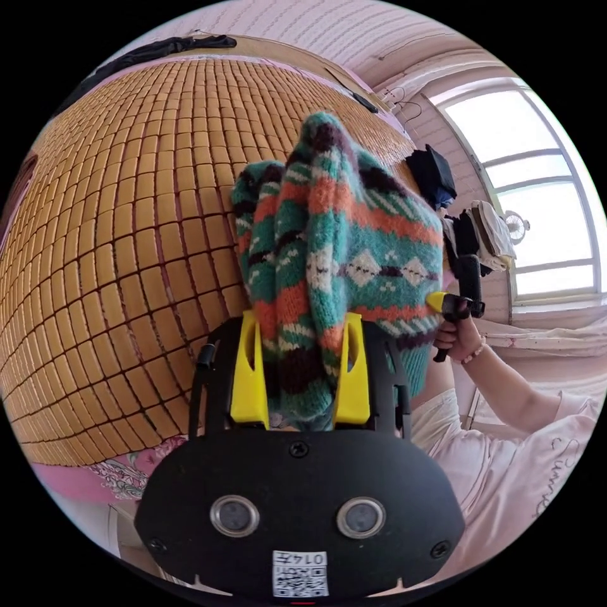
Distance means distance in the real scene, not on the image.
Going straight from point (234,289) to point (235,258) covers 3.3 centimeters.
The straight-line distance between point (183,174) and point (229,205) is 7.5 centimeters.
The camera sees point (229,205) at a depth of 17.3 centimeters.
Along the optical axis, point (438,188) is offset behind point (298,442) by 44.9 centimeters.
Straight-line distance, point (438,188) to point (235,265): 82.5 centimeters.
